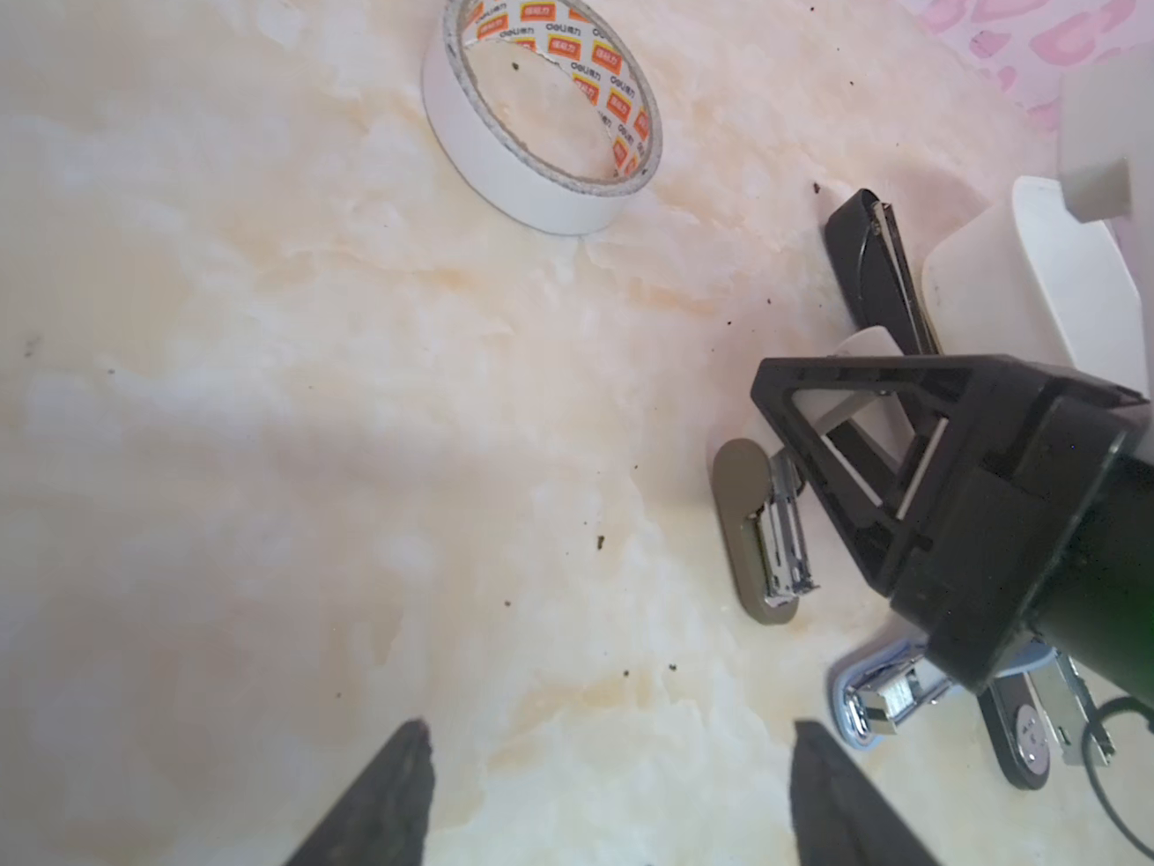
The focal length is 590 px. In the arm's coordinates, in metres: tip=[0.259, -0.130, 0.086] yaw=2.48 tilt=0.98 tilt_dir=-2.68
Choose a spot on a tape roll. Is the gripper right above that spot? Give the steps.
Tape roll: pixel (508, 4)
Going straight down, the gripper lands at: (436, 725)
Error right in the picture ≈ -0.001 m
Error up in the picture ≈ 0.235 m
Picture right, in the arm's axes = (cos(yaw), sin(yaw)) = (cos(2.48), sin(2.48)) = (-0.789, 0.614)
Picture up, in the arm's axes = (-sin(yaw), cos(yaw)) = (-0.614, -0.789)
Move = error right × picture right + error up × picture up = -0.001 × (-0.789, 0.614) + 0.235 × (-0.614, -0.789) = (-0.144, -0.186) m
Target = tip + move = (0.259, -0.130) + (-0.144, -0.186) = (0.115, -0.316) m
Length of the move = √((-0.144)² + (-0.186)²) = 0.235 m
Lined up (within 0.02 m)? 0.235 ≥ 0.02, so no
